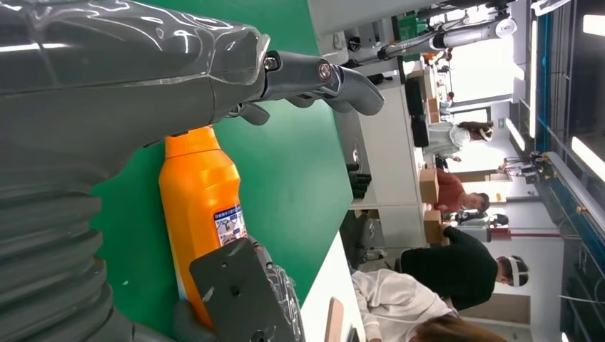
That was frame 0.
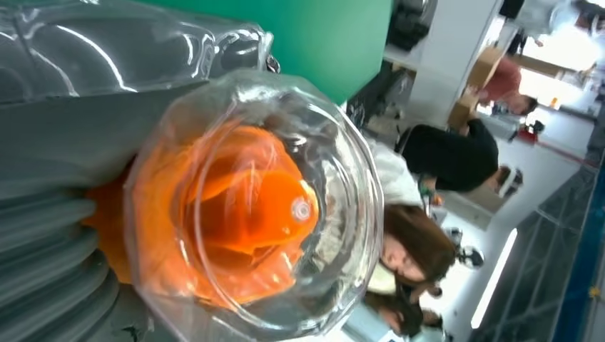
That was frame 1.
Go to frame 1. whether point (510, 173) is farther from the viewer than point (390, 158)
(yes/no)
Yes.
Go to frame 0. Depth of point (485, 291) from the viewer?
5.3 ft.
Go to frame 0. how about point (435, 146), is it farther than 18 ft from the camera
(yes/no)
No.
